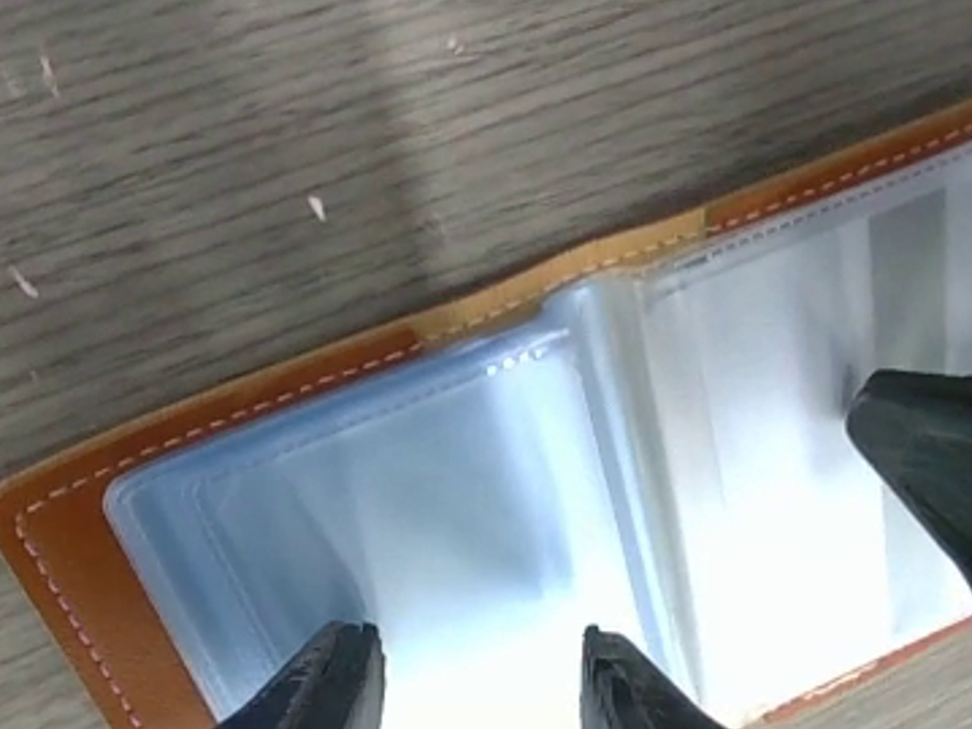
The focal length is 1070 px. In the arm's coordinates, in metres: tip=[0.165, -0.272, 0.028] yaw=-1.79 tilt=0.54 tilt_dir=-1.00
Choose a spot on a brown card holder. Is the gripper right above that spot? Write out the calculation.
Brown card holder: at (52, 532)
Spot straight below the gripper: (447, 609)
Offset right in the picture ≈ -0.051 m
Offset up in the picture ≈ 0.022 m
Picture right, in the arm's axes = (cos(yaw), sin(yaw)) = (cos(-1.79), sin(-1.79)) = (-0.217, -0.976)
Picture up, in the arm's axes = (-sin(yaw), cos(yaw)) = (0.976, -0.217)
Move = offset right × picture right + offset up × picture up = -0.051 × (-0.217, -0.976) + 0.022 × (0.976, -0.217) = (0.033, 0.045) m
Goal = tip + move = (0.165, -0.272) + (0.033, 0.045) = (0.198, -0.227) m
Distance to move = √(0.033² + 0.045²) = 0.056 m
Lined up (within 0.02 m)? 0.056 ≥ 0.02, so no
